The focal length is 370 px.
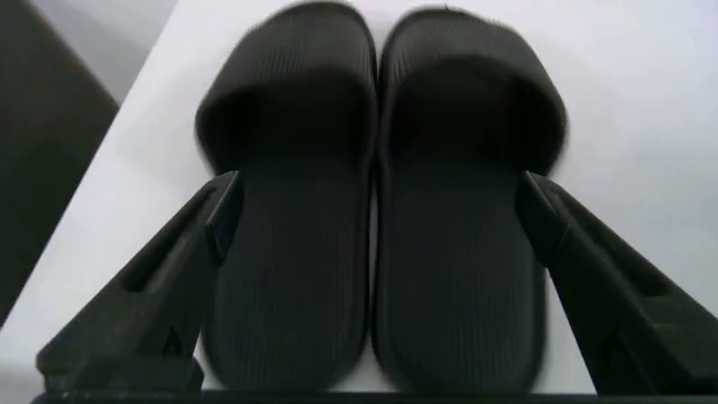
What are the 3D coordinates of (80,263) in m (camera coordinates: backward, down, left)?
(-0.230, 0.039, 0.176)

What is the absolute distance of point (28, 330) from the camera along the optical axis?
0.697 ft

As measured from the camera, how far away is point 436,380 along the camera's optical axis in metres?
0.163

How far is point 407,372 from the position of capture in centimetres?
16.6

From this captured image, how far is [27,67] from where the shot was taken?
15.19 inches

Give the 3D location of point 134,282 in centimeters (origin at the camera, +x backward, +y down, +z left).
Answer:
(-7.9, 1.8, 4.8)

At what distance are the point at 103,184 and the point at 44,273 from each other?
65 mm

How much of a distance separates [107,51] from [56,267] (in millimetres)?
294

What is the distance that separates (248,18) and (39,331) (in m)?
0.267

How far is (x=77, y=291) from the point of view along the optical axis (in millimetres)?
223

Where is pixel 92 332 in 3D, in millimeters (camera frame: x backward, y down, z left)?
(-66, 24, 48)

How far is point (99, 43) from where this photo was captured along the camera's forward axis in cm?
40.0

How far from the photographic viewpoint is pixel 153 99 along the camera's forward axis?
28.3 cm

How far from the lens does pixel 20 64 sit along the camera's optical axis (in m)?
0.379

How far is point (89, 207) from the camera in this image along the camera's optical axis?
0.810 feet

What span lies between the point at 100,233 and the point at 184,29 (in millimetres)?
181
